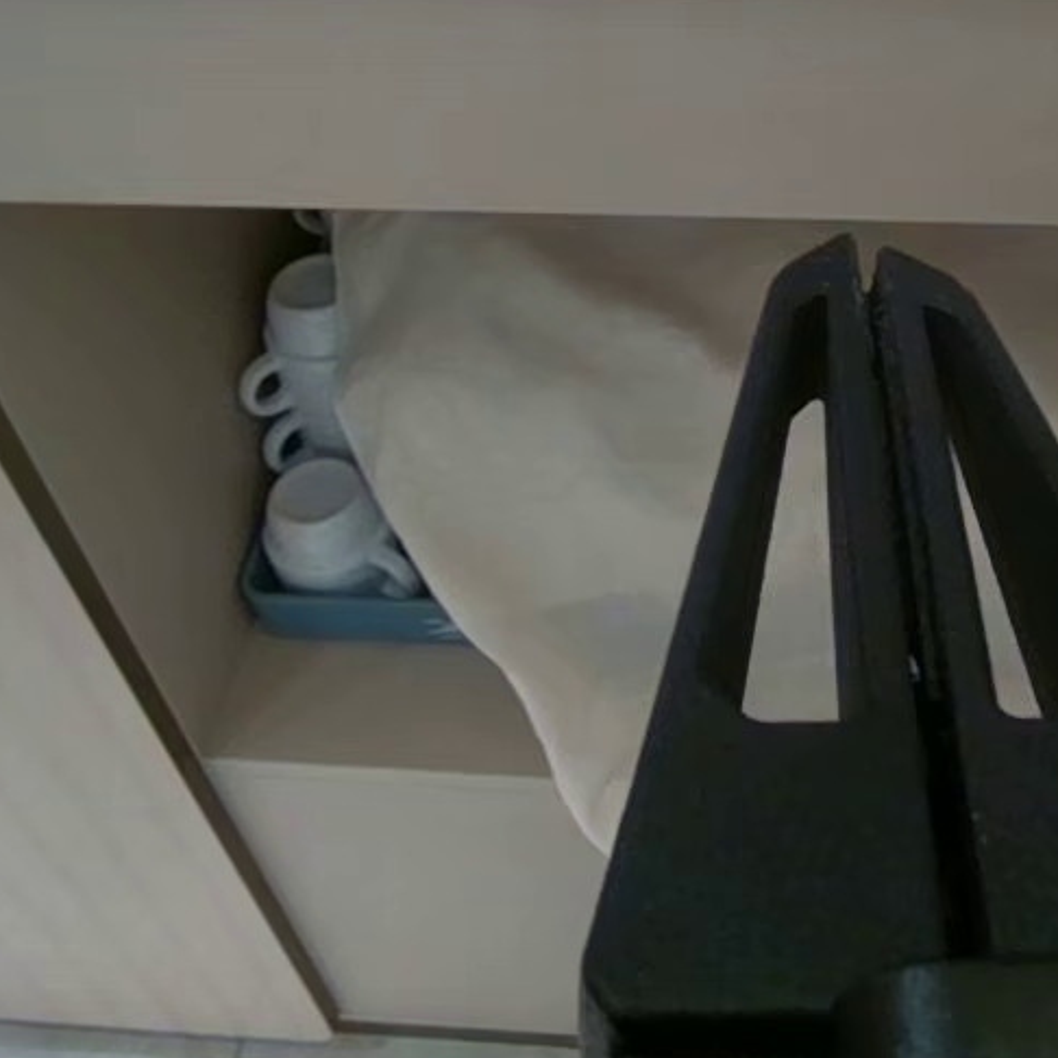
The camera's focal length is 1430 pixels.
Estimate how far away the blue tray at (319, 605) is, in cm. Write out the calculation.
Real size: about 12.1 cm
Edge pixels: (240, 579), (432, 643)
Size in pixels = sqrt((432 - 240)^2 + (643 - 579)^2) = 202 px
Depth = focal length * real size / size in pixels = 1430 * 12.1 / 202 = 85.7 cm
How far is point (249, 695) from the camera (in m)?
0.82
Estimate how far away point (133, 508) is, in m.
0.72
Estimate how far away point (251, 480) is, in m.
0.85
